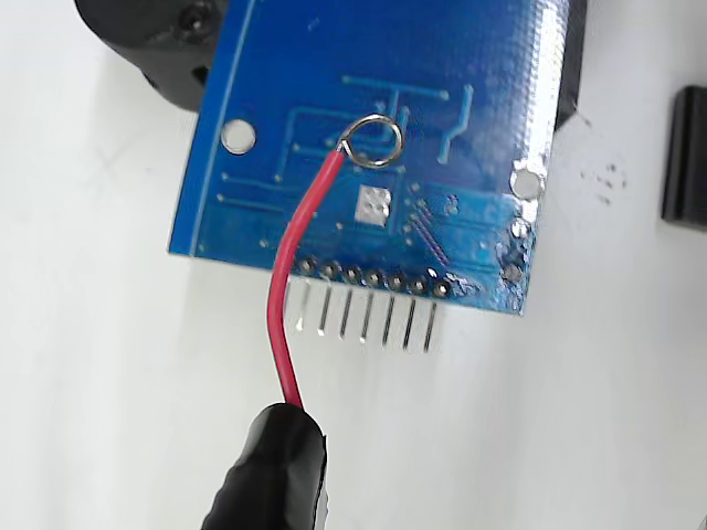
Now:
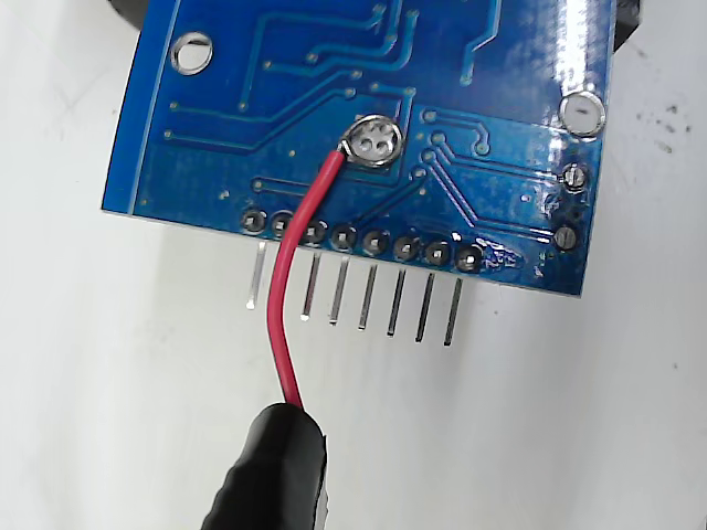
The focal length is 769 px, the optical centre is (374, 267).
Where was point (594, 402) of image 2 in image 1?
[547, 408]
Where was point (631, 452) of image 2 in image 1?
[579, 449]
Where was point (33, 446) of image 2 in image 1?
[76, 452]
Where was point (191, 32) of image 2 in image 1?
[238, 120]
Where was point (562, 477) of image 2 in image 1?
[522, 470]
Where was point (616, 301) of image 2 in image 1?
[563, 326]
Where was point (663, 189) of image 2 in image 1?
[602, 234]
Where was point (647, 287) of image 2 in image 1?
[589, 314]
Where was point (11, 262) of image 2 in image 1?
[58, 295]
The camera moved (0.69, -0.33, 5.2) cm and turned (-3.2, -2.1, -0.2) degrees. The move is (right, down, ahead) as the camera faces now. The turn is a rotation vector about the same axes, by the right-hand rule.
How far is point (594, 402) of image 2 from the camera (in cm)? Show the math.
In image 1: (547, 408)
Lens distortion: too large to triangulate
Estimated depth ≈ 20.8 cm
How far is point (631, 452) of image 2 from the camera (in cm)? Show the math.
In image 1: (579, 449)
Lens distortion: too large to triangulate
Estimated depth ≈ 20.7 cm
